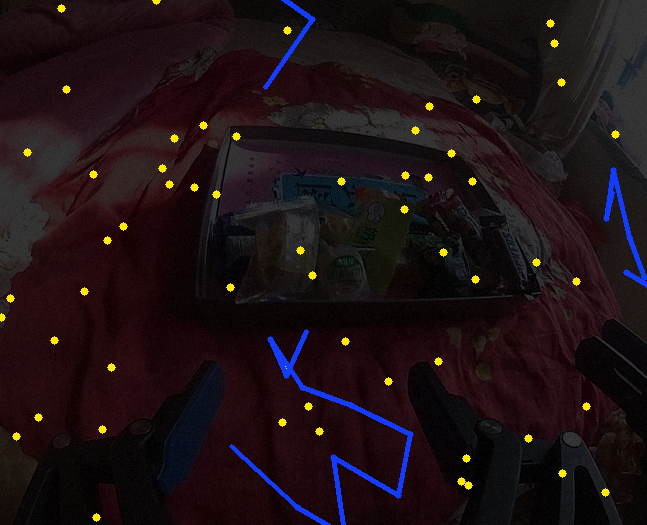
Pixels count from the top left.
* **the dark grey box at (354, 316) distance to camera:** 0.207 metres
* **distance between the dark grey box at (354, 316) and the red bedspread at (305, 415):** 0.075 metres
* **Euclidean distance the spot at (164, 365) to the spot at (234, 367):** 0.047 metres
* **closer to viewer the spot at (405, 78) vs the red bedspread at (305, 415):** the red bedspread at (305, 415)
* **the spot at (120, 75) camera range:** 0.327 metres
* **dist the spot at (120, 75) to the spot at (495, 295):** 0.579 metres
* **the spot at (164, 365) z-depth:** 0.168 metres
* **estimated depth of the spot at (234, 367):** 0.181 metres
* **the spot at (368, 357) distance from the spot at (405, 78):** 0.937 metres
